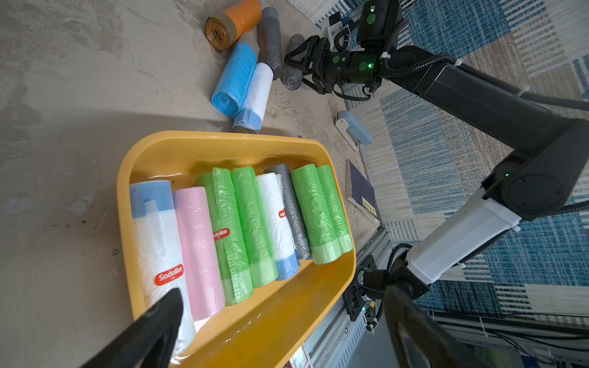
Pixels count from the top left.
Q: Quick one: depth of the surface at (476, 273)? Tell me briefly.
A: From the lens, the surface at (476, 273) is about 658 millimeters away.
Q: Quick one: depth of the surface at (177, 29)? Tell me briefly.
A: From the lens, the surface at (177, 29) is about 309 millimeters away.
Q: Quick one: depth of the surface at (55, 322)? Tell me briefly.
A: From the lens, the surface at (55, 322) is about 166 millimeters away.
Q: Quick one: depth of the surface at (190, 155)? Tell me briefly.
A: From the lens, the surface at (190, 155) is about 241 millimeters away.
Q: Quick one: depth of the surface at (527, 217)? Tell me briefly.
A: From the lens, the surface at (527, 217) is about 299 millimeters away.
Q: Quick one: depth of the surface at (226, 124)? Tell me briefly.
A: From the lens, the surface at (226, 124) is about 335 millimeters away.
